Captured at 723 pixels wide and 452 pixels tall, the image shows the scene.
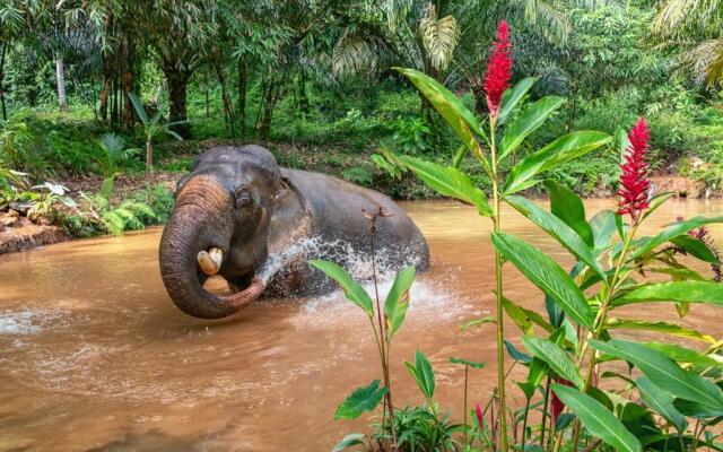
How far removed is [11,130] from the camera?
1180 cm

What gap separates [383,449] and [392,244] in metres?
4.34

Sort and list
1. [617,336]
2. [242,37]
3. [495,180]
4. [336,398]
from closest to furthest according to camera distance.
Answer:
[495,180], [336,398], [617,336], [242,37]

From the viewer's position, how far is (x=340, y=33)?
60.4ft

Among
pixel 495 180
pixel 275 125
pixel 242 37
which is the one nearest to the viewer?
pixel 495 180

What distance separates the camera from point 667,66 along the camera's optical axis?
23344mm

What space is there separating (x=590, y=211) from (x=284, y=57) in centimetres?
855

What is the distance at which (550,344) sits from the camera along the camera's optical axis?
4.68 ft

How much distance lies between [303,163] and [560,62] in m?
10.00

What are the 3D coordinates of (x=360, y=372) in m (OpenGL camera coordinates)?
(0.00, -0.83, -3.87)

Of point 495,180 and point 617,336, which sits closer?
point 495,180

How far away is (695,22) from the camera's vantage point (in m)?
16.8

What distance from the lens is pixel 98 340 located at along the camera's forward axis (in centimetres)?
471

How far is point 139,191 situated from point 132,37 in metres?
3.98

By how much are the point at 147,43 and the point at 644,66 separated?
1502cm

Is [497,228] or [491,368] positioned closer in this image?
[497,228]

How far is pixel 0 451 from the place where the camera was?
2.85m

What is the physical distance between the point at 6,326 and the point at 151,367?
1.75m

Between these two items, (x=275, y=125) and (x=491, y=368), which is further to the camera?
(x=275, y=125)

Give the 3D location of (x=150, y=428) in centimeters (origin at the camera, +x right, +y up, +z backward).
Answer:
(-95, -92, -309)

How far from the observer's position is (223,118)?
911 inches

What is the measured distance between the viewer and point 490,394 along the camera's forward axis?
3396 mm

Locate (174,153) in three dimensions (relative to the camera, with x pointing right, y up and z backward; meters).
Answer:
(-4.84, 1.89, -17.70)
